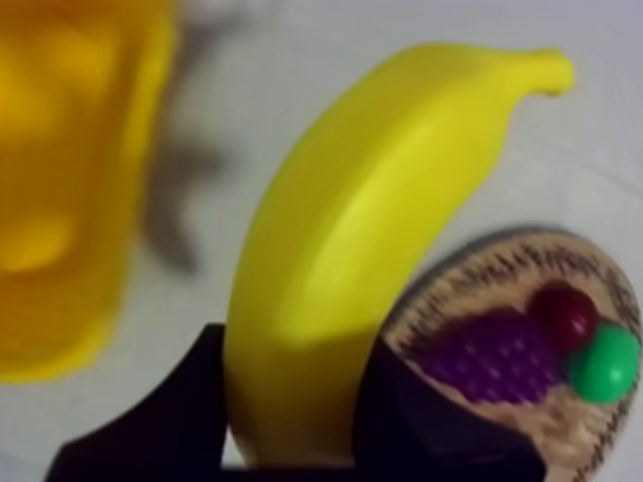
Identify the one closer to the camera: the spot at pixel <629, 33> or the spot at pixel <55, 164>. Answer: The spot at pixel <55, 164>
Identify the one closer to the camera: the spot at pixel <153, 209> or the spot at pixel <606, 241>. Answer: The spot at pixel <153, 209>
Identify the one closer to the camera: the spot at pixel <245, 186> or the spot at pixel <562, 409>. Answer: The spot at pixel <245, 186>
